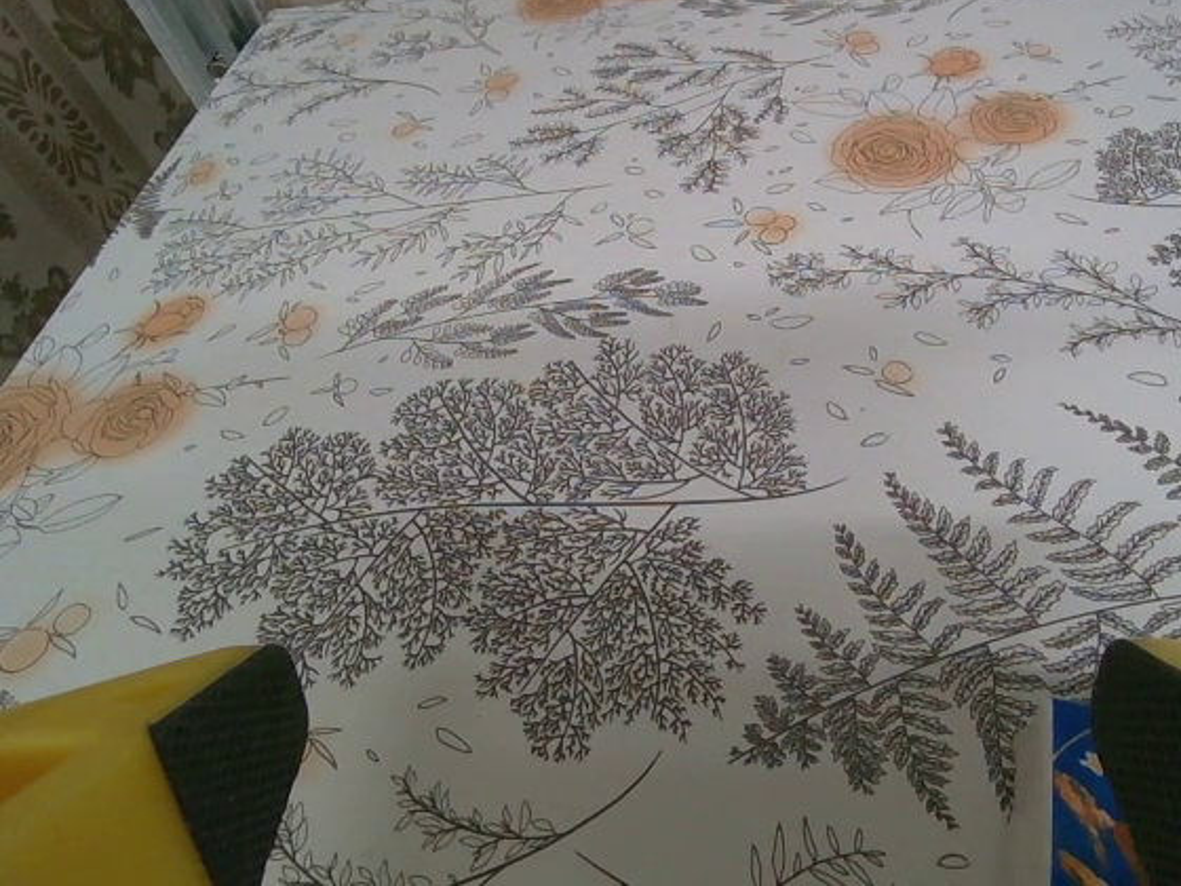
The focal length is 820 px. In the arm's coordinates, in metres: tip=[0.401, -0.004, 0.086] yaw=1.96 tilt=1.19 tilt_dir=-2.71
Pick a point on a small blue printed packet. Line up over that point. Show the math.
Small blue printed packet: at (1087, 825)
Where the gripper would land: (742, 837)
Error right in the image ≈ 0.051 m
Error up in the image ≈ -0.007 m
Image right, in the arm's axes = (cos(yaw), sin(yaw)) = (cos(1.96), sin(1.96)) = (-0.379, 0.925)
Image up, in the arm's axes = (-sin(yaw), cos(yaw)) = (-0.925, -0.379)
Move = error right · image right + error up · image up = 0.051 · (-0.379, 0.925) + (-0.007) · (-0.925, -0.379) = (-0.013, 0.050) m
Goal = tip + move = (0.401, -0.004) + (-0.013, 0.050) = (0.388, 0.046) m
Length of the move = √((-0.013)² + 0.050²) = 0.052 m
Lined up before moving (within 0.02 m)? 0.052 ≥ 0.02, so no
